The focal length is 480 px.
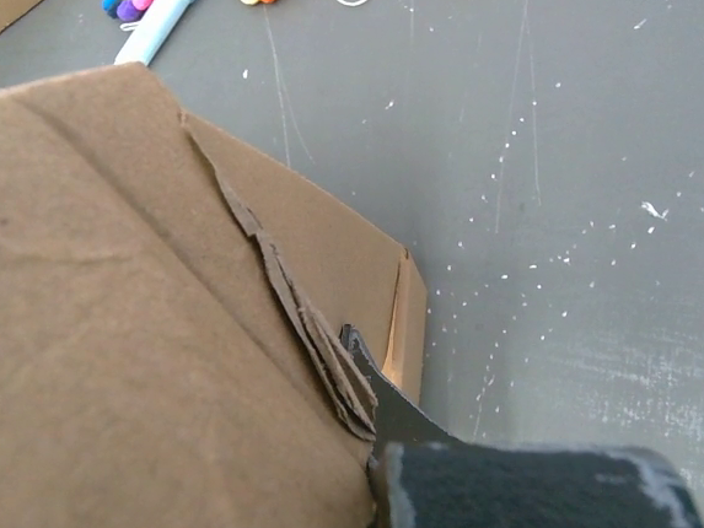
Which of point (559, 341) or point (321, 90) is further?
point (321, 90)

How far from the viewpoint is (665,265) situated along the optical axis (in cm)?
24.4

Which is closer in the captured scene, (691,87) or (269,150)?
(691,87)

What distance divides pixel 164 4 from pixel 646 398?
1.338 ft

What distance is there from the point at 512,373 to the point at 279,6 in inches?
11.58

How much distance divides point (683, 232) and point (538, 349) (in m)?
0.09

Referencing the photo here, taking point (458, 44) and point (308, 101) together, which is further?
point (308, 101)

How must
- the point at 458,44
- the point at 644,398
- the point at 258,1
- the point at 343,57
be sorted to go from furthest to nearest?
the point at 258,1 → the point at 343,57 → the point at 458,44 → the point at 644,398

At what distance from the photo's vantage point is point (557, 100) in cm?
27.6

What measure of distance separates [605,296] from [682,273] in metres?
0.04

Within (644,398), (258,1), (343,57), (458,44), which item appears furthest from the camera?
(258,1)

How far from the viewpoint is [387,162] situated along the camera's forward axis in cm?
30.1

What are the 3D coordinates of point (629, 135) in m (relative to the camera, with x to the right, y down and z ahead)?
(0.150, -0.069, 0.260)

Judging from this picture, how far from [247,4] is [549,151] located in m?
0.24

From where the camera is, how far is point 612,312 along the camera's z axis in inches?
9.77

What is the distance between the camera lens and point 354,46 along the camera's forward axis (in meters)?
0.32

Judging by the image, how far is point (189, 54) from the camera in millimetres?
365

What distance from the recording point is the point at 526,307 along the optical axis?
0.26m

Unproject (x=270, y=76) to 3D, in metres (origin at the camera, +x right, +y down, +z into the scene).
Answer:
(-0.057, -0.131, 0.339)

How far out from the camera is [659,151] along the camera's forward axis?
25.4cm

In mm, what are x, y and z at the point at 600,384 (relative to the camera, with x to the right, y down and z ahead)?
(127, 62, 244)

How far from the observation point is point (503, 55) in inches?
11.40

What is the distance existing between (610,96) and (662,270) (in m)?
0.10
